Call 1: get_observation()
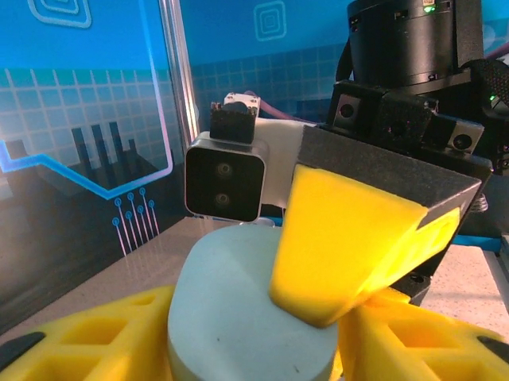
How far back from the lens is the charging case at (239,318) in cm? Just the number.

6.9

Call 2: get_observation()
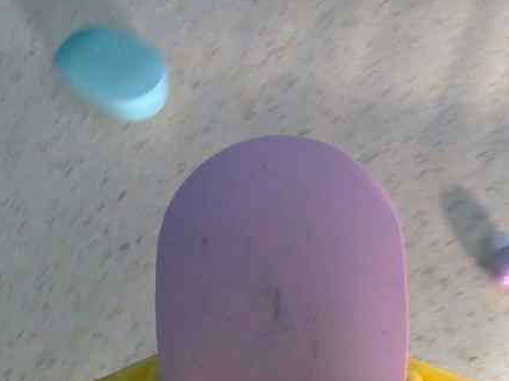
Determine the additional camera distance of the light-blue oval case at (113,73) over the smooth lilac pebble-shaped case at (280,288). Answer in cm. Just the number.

17.3

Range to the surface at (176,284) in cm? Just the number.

6.9

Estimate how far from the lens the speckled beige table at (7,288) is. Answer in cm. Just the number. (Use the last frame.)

21.9

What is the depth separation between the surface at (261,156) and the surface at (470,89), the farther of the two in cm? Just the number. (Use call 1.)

2.9

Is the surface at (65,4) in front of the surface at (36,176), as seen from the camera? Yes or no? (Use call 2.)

No

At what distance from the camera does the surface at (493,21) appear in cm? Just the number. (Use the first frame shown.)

53.0

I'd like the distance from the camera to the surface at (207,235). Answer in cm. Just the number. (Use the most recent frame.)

6.9

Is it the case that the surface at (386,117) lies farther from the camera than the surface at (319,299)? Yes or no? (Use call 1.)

Yes

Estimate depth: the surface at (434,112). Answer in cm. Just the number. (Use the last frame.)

26.1

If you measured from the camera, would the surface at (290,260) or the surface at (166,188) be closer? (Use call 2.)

surface at (290,260)

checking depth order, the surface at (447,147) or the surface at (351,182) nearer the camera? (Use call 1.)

surface at (351,182)

